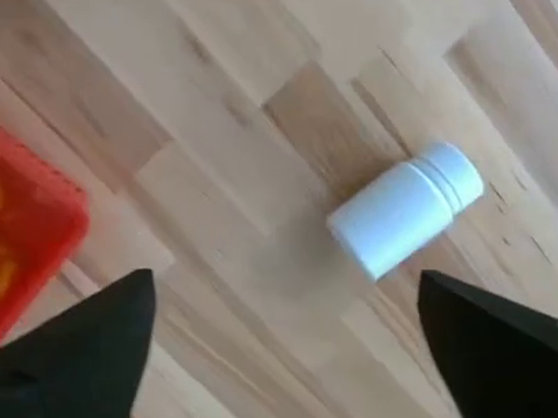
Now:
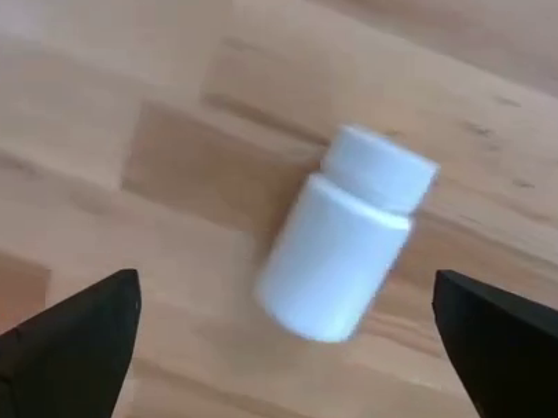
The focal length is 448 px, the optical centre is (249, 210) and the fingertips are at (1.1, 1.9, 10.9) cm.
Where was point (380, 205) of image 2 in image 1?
[446, 196]
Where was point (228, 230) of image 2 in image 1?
[317, 177]
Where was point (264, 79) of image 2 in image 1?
[395, 90]
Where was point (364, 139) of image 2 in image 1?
[456, 151]
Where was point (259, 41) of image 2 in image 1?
[403, 66]
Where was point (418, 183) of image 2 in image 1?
[473, 194]
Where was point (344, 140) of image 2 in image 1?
[440, 148]
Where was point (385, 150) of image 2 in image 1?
[466, 163]
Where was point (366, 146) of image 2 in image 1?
[455, 155]
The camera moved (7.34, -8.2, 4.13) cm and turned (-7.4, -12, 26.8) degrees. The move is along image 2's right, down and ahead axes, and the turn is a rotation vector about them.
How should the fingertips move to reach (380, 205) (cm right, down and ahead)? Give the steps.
Match in image 1: (446, 196)
Lens distortion: small
With the camera's turn undone = (446, 196) rotated by (7.4, 12, -26.8) degrees = (528, 9)
Shift in y = 9 - 205 = -196 px
Pixels from centre = 9 - 210 = -201 px
Depth = (focal length · move down - pixels from centre · move ahead) / shift = (448 · (-8.2) - (-201) · 4.13) / (-196) = (-3673.6 - (-830.13)) / (-196) = -2843.47 / (-196) = 14.5 cm
Right of the camera = (x - centre x) · depth / focal length = (380 - 249) · 14.5 / 448 = 4.2 cm
Down from the camera = (y - centre y) · depth / focal length = (205 - 210) · 14.5 / 448 = -0.2 cm
Offset = (right, down, depth) - fingertips = (4.2, -0.2, 14.5) - (1.1, 1.9, 10.9) = (3.1, -2.1, 3.6) cm
Would the fingertips close on that exact spot? no
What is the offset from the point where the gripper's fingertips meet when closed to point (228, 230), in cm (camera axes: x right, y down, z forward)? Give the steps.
Match in image 1: (317, 177)
Lens distortion: small
With the camera's turn undone = (317, 177) rotated by (7.4, 12, -26.8) degrees = (378, 65)
Shift in y = 65 - 230 = -165 px
Pixels from centre = 65 - 210 = -145 px
Depth = (focal length · move down - pixels from centre · move ahead) / shift = (448 · (-8.2) - (-145) · 4.13) / (-165) = (-3673.6 - (-598.85)) / (-165) = -3074.75 / (-165) = 18.6 cm
Right of the camera = (x - centre x) · depth / focal length = (228 - 249) · 18.6 / 448 = -0.9 cm
Down from the camera = (y - centre y) · depth / focal length = (230 - 210) · 18.6 / 448 = 0.8 cm
Offset = (right, down, depth) - fingertips = (-0.9, 0.8, 18.6) - (1.1, 1.9, 10.9) = (-2.0, -1.1, 7.7) cm
Would the fingertips close on that exact spot? no
